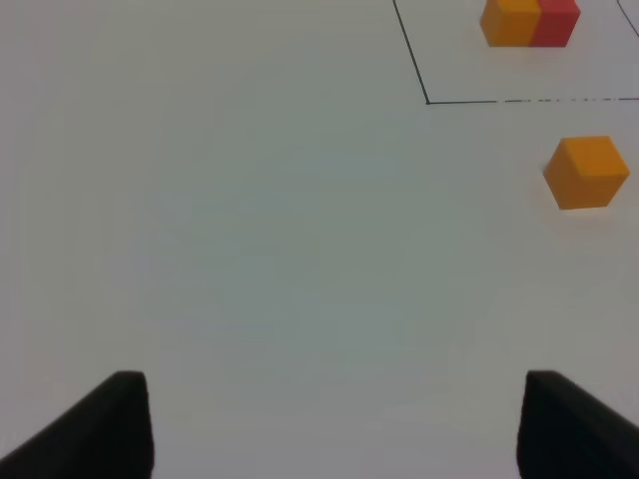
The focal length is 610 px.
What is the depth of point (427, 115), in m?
0.45
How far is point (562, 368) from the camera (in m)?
0.31
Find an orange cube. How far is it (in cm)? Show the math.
Pixel: (586, 170)
Endpoints: (544, 175), (628, 169)
Span in pixels = sqrt((628 - 544)^2 + (175 - 169)^2) = 84 px
Physical span ≈ 5.1 cm
Distance from the camera = focal length * physical span / span in pixels = 610 * 5.1 / 84 = 37.0 cm
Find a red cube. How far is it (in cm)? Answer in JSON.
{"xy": [562, 19], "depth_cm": 48.6}
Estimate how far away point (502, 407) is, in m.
0.29
